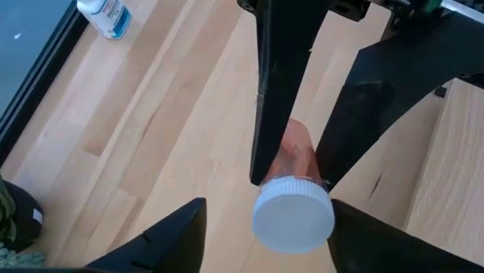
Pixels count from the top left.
Q: Where would you grab the white bottle at (106, 13), its right or left side, to pull it out toward the nearest side edge of the image? Answer in JSON.
A: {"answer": "left"}
Q: Someone faces the lens and wants the white bottle at (106, 13). Starting from the white cap at (293, 219), which way should they reach, their right or left? Answer in JSON.
A: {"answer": "right"}
Q: Using a depth slice that isolates whichever of the white bottle at (106, 13) and the white cap at (293, 219) is nearer, would the slice exclude the white cap at (293, 219)? Answer in JSON.
A: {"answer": "no"}
